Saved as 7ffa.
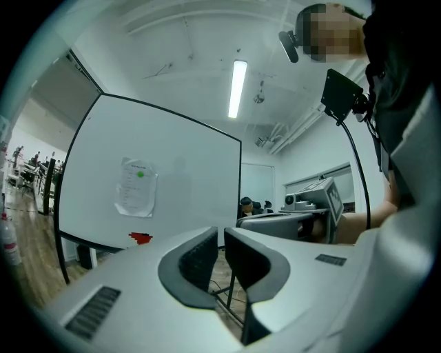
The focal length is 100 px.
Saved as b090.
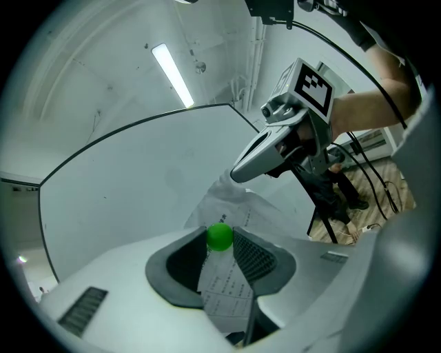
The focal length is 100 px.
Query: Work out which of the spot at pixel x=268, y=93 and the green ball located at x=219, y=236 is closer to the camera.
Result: The green ball located at x=219, y=236
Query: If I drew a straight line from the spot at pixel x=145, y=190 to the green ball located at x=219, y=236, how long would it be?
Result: 0.3 metres
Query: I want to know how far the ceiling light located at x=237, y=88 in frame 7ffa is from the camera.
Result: 1.4 metres
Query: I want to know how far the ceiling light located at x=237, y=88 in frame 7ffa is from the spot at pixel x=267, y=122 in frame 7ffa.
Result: 1.7 metres
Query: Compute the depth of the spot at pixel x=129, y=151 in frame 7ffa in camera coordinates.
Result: 0.4 metres
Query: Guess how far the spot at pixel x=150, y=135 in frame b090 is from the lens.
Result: 0.3 metres
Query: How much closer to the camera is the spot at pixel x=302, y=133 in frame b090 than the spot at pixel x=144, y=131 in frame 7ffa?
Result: 0.4 metres
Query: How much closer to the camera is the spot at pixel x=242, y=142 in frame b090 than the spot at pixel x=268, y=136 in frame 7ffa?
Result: 2.5 metres
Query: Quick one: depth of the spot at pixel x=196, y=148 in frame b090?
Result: 0.4 metres
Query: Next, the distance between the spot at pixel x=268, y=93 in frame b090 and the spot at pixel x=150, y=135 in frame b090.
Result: 3.1 metres
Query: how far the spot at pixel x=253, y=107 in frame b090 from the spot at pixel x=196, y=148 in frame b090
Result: 3.5 metres
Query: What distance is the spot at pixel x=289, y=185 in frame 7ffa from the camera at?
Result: 2.8 metres
